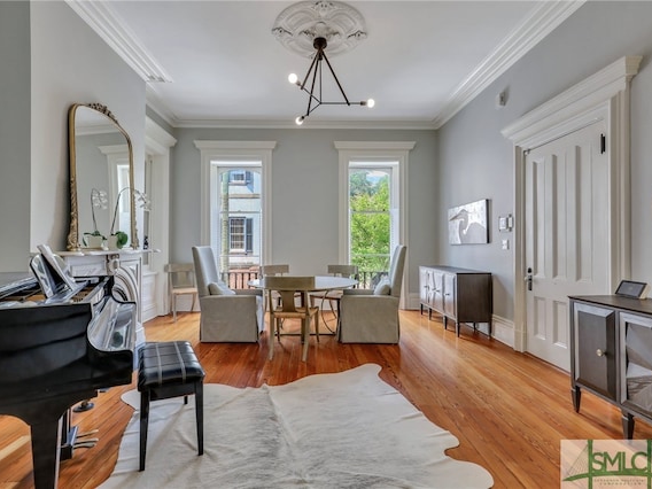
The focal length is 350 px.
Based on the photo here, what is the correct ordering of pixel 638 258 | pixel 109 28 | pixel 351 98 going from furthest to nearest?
1. pixel 351 98
2. pixel 109 28
3. pixel 638 258

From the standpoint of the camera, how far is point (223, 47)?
11.4 feet

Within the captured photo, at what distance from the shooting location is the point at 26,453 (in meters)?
1.81

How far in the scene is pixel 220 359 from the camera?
10.9ft

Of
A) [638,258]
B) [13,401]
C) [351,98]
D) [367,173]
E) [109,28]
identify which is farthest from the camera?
[367,173]

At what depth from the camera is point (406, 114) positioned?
5483mm

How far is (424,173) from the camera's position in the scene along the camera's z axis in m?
5.86

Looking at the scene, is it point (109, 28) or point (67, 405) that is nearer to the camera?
point (67, 405)

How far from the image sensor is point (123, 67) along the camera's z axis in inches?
138

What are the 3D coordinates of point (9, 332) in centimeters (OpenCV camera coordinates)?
(-117, 33, 123)

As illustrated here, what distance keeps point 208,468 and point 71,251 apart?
76.5 inches

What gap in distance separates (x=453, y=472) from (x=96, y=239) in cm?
316

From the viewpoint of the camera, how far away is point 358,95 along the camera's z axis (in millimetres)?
4727

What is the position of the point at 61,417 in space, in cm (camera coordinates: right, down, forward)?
(-100, 66, 127)

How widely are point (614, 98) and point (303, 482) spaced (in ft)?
10.3

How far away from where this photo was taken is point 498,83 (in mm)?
4066

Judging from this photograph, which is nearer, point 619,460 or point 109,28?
point 619,460

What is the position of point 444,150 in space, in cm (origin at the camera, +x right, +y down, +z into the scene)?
(188, -149, 561)

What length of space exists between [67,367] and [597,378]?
2.82m

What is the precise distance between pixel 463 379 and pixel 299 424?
1.54 meters

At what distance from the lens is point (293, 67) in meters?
3.90

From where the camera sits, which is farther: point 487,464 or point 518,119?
point 518,119

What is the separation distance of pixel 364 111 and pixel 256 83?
1761mm
